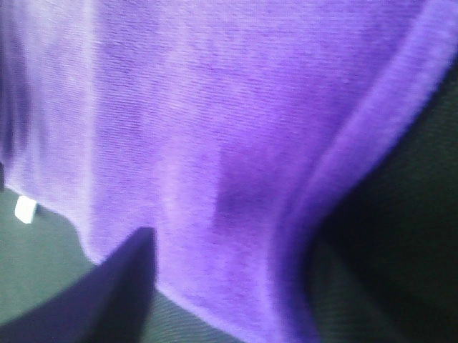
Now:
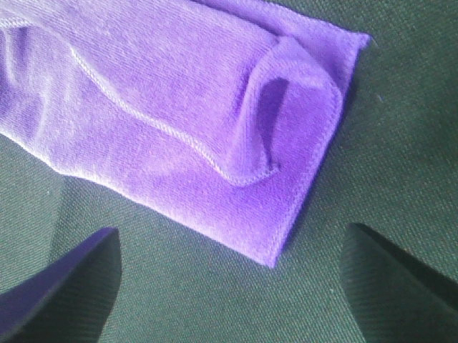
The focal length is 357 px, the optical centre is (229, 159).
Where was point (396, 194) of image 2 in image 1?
out of view
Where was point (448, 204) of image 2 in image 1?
out of view
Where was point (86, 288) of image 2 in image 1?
on the gripper
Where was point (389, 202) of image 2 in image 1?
out of view
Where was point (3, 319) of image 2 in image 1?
on the gripper
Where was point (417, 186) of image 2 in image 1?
out of view
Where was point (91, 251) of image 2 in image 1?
on the gripper
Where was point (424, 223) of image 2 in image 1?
out of view
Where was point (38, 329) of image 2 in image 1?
on the gripper
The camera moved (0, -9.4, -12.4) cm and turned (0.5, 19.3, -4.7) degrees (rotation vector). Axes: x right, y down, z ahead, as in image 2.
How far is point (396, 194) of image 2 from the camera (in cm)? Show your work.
In image 1: out of view, so can't triangulate
Estimated depth: about 18.8 cm
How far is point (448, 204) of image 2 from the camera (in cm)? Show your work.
In image 1: out of view, so can't triangulate
Estimated depth: about 18.1 cm
